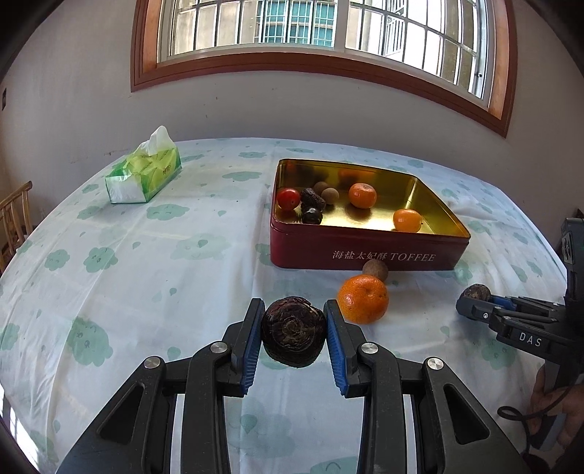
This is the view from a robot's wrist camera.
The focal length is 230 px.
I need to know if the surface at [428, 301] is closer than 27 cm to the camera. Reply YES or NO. YES
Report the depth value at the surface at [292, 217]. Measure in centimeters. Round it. I'd say 29 cm.
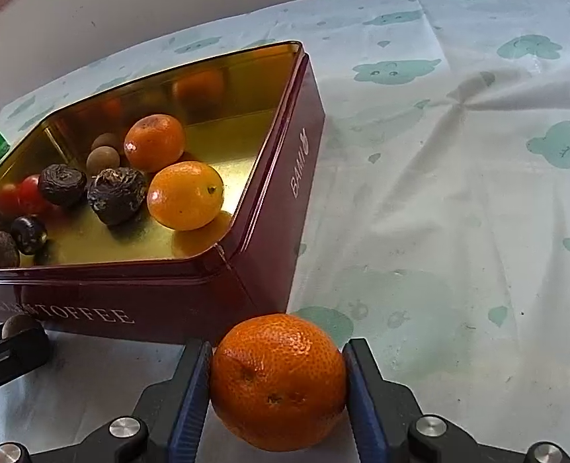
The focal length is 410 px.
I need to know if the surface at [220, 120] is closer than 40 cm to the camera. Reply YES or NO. YES
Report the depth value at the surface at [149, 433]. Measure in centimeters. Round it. I'd say 7 cm.
